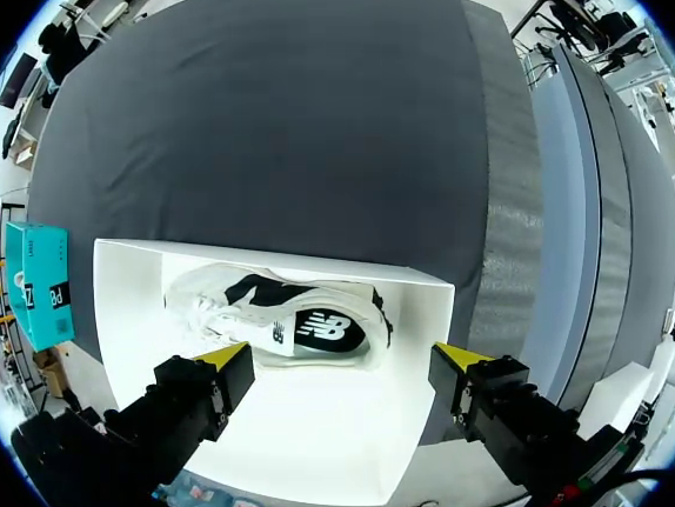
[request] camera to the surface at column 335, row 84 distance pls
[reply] About 30.9 cm
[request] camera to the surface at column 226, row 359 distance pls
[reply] About 8.4 cm
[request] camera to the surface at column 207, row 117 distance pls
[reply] About 31.4 cm
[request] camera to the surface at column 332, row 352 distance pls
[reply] About 26.5 cm
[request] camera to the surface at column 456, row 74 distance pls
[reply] About 30.4 cm
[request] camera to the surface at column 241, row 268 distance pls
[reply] About 28.3 cm
